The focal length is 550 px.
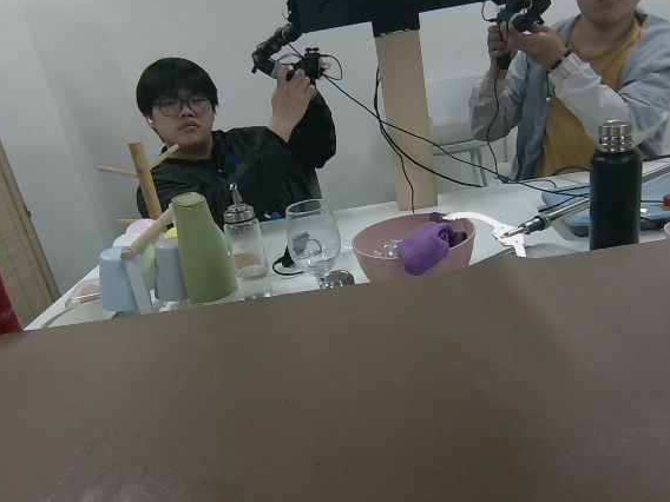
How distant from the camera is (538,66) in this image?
150.3cm

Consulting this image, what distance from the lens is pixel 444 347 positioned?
1.786 ft

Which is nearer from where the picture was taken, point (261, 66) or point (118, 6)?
point (261, 66)

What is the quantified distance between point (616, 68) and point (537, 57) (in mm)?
309

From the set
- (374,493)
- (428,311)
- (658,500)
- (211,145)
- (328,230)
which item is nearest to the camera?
(658,500)

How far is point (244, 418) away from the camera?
49.7 cm

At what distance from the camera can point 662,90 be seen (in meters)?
1.29

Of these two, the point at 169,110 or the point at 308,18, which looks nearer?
the point at 308,18

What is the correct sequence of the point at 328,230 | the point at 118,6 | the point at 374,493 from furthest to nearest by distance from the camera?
the point at 118,6 → the point at 328,230 → the point at 374,493

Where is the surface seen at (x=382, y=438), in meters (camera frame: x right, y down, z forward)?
(0.038, 0.151, 0.439)

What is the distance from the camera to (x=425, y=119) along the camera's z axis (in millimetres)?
1218

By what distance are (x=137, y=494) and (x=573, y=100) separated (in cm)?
123.4

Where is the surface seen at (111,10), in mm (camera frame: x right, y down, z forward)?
(-949, -1026, 2352)

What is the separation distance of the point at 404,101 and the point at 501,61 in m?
0.28

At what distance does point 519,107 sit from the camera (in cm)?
159.8

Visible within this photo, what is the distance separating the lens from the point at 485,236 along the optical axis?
1.03 m

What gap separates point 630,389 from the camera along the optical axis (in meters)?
0.44

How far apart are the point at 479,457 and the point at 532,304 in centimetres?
23.3

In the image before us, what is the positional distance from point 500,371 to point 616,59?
123.1 centimetres

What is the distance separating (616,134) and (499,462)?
57.3 cm

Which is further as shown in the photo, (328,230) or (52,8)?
(52,8)

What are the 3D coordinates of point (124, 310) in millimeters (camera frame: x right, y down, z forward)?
(-318, 90, 837)

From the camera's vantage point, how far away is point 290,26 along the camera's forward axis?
1.21 metres
